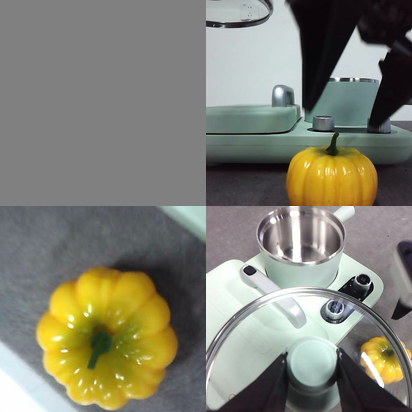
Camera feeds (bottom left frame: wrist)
[request] For this image, determine the depth of the pumpkin at (106, 337). No need to be exact. Say it as you would aloud.
[reply] One hundred sixty-six millimetres.
[request] i need the depth for point (171, 294)
No need to be exact. Say it as you would aloud.
[reply] One hundred ninety-five millimetres.
[request] depth of point (71, 240) relative to point (81, 384), how much more
No need to be exact. Say it as you would aloud.
[reply] Thirty-nine millimetres.
[request] What's the distance from my viewpoint to point (32, 289)? No need to be exact. Say it as you would aloud.
[reply] Two hundred seventeen millimetres.
[request] Give me the depth of point (201, 305). No need to be exact. Say it as you would aloud.
[reply] One hundred ninety-two millimetres.
[request] Depth estimate for point (157, 327), please. No need to be exact. Say it as you would aloud.
[reply] One hundred sixty millimetres.
[request] Quick one: depth of point (65, 325)? No need to be exact. Say it as you would aloud.
[reply] One hundred sixty-nine millimetres.
